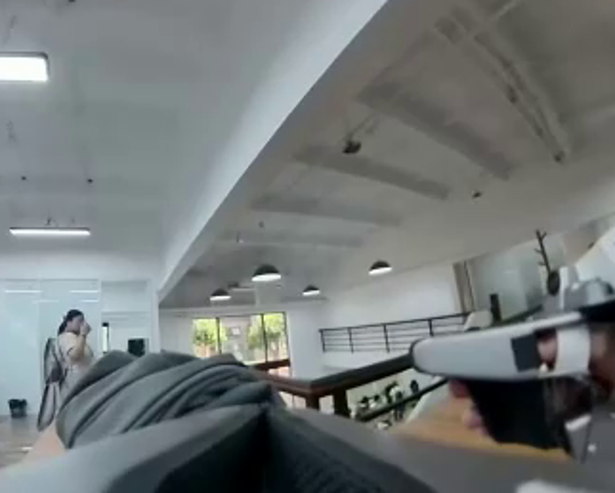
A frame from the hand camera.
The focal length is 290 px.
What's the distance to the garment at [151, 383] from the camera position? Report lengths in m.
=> ~0.21 metres
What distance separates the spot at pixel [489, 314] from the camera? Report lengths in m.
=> ~5.39 metres
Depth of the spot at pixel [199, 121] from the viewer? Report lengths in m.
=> ~3.00 metres
